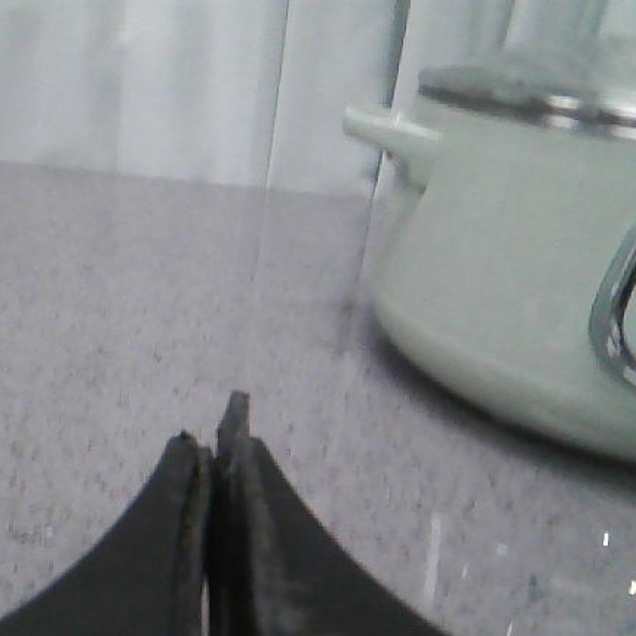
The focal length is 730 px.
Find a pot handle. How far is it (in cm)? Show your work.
Pixel: (381, 126)
Edges: (344, 117), (434, 162)
Size in pixels = √((434 − 344)² + (162 − 117)²) = 101 px
True size ≈ 4.9 cm
Depth = focal length × true size ÷ size in pixels = 730 × 4.9 ÷ 101 = 35.4 cm
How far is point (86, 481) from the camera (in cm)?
26.6
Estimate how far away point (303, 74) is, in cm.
72.4
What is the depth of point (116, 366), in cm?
35.2
